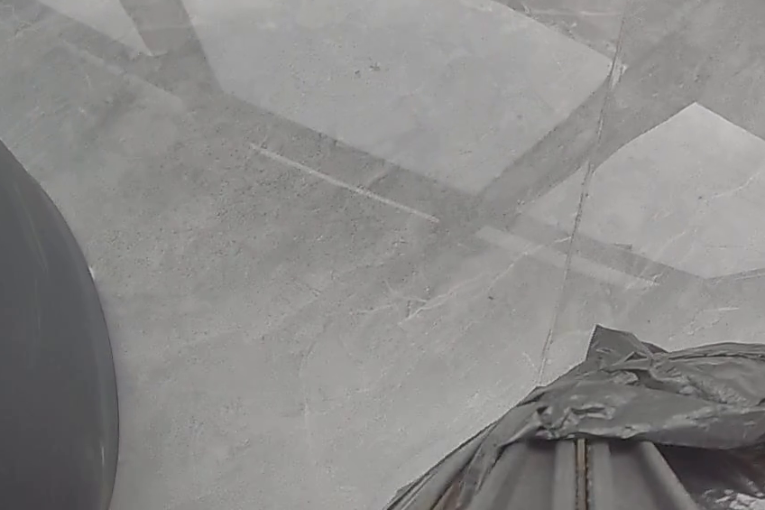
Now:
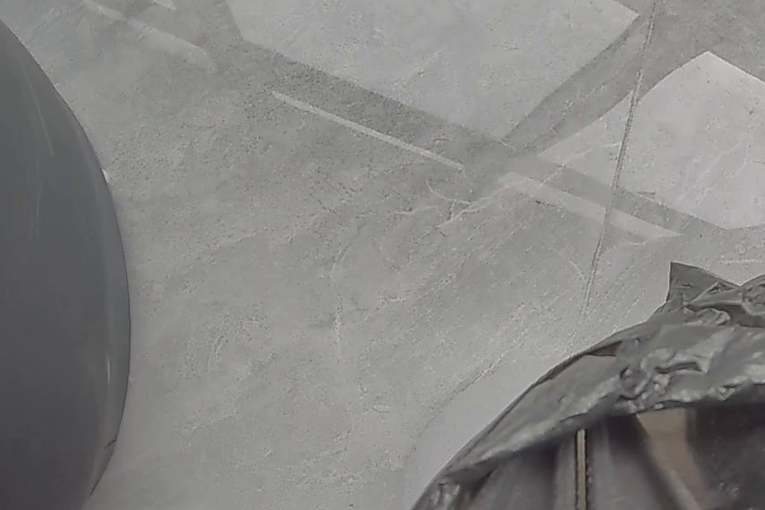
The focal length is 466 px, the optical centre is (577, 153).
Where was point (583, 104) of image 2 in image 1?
[533, 203]
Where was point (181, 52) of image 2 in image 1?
[159, 158]
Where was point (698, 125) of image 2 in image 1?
[646, 215]
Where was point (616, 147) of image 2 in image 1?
[565, 242]
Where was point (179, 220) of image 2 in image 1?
[160, 317]
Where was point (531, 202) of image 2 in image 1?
[484, 299]
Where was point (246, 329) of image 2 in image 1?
[224, 417]
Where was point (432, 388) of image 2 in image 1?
[394, 471]
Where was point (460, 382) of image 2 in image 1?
[420, 465]
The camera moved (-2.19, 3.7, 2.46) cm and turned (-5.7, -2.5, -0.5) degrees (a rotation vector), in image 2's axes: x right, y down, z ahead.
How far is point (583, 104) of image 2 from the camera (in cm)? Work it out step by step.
In image 1: (533, 203)
Lens distortion: small
With the camera's turn undone = (533, 203) rotated by (5.7, 2.5, 0.5) degrees = (553, 156)
Shift in y = 156 - 104 = 52 px
Pixels from centre = 156 - 153 = 3 px
Depth = (focal length × move down - pixels from centre × move ahead) / shift = (466 × 3.7 - 3 × 2.46) / 52 = (1724.2 - 7.38) / 52 = 1716.82 / 52 = 33.0 cm
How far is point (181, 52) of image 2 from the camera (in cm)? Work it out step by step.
In image 1: (159, 158)
Lens distortion: too large to triangulate
Estimated depth ≈ 22.5 cm
